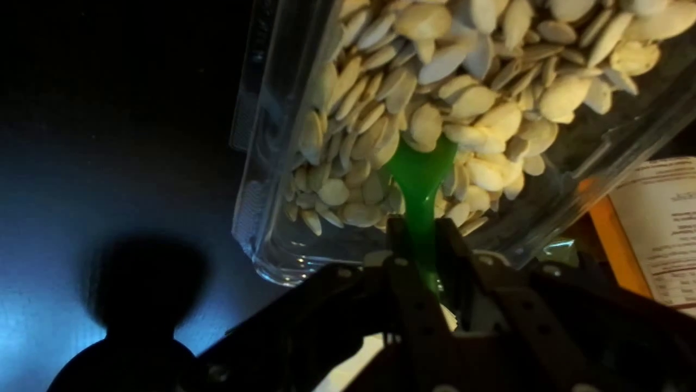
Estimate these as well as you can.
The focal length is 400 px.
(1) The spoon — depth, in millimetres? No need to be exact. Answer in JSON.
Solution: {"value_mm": 153}
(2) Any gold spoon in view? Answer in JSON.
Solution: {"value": false}
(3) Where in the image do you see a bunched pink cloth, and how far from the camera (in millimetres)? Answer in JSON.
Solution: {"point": null, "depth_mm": null}
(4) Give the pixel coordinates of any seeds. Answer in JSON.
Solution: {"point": [490, 120]}
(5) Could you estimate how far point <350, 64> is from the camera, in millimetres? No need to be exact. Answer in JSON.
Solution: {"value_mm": 129}
